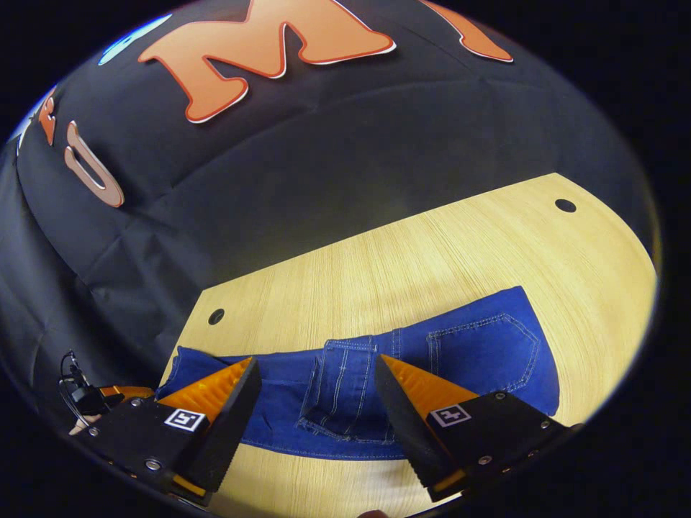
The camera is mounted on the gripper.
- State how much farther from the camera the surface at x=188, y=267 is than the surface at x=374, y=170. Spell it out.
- twelve centimetres
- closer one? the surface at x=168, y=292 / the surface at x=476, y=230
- the surface at x=476, y=230
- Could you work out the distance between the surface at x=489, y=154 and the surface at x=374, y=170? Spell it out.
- twenty-six centimetres
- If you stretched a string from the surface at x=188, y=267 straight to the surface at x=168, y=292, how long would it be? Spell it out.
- twelve centimetres
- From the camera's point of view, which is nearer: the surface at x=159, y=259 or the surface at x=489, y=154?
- the surface at x=489, y=154
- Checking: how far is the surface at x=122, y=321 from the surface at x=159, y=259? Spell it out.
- twenty-eight centimetres
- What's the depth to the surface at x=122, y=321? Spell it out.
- forty-one centimetres
